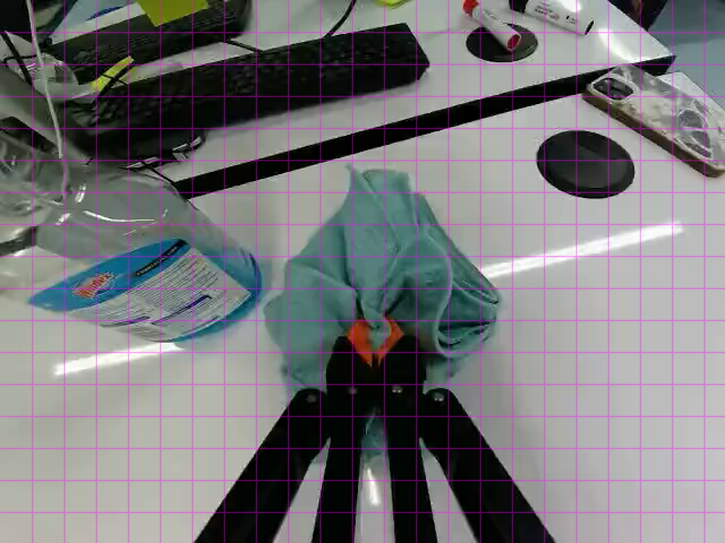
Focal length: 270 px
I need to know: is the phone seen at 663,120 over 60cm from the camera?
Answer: no
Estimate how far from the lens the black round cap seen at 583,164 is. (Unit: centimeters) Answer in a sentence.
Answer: I'd estimate 26.7cm.
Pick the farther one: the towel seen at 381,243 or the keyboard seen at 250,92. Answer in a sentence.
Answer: It's the keyboard.
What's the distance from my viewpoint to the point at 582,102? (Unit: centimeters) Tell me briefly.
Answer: Around 30.4cm.
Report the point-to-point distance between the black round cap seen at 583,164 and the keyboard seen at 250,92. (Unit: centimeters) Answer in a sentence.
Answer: The distance is about 37.8cm.
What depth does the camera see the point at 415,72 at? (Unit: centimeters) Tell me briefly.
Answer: Depth: 32.4cm.
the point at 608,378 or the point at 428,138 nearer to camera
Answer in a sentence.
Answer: That's the point at 608,378.
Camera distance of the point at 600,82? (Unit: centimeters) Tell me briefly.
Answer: Somewhere near 29.9cm.
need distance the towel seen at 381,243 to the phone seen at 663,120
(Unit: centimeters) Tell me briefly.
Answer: About 34.9cm apart.
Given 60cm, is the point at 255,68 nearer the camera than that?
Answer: yes
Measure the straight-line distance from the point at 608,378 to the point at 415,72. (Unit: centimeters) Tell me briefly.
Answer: Roughly 37.0cm.
